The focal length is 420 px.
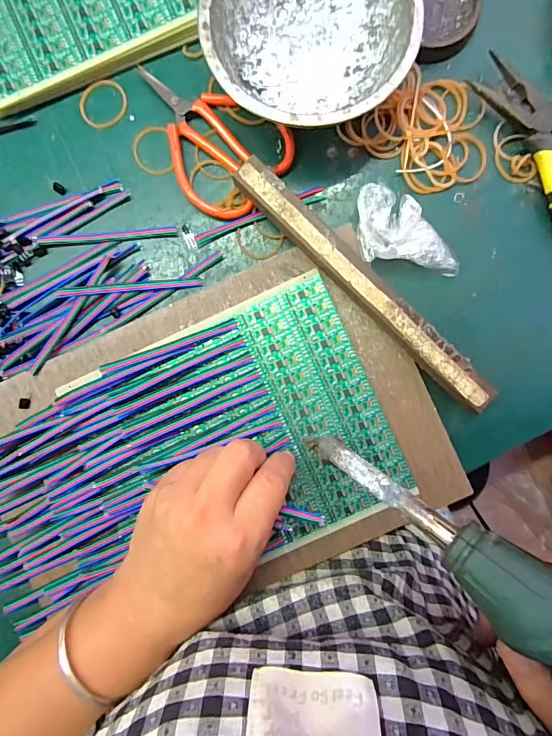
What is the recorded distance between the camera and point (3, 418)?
28.1 centimetres

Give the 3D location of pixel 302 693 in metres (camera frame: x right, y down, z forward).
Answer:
(0.012, 0.151, 0.193)

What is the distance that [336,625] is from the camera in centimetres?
24.7

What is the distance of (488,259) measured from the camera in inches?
11.27

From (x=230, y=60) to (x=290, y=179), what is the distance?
8.0cm

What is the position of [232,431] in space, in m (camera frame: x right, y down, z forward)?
(-0.029, 0.043, 0.279)

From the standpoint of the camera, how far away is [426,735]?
178 millimetres

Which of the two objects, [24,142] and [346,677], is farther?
[24,142]

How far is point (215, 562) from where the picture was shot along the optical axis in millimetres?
210

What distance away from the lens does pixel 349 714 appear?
0.598ft

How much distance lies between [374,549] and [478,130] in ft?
1.01

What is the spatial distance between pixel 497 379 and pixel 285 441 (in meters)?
0.15

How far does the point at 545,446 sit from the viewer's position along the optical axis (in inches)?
38.70

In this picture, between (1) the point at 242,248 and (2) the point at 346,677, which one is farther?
(1) the point at 242,248

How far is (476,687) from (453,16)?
0.40 metres

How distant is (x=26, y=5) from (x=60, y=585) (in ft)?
1.26

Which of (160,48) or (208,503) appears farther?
(160,48)

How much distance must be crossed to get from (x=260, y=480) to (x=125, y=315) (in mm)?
149

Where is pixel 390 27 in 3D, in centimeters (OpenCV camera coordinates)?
(7.2, -21.5, 26.2)

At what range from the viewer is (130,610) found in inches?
8.89

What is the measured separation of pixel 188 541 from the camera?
211 mm
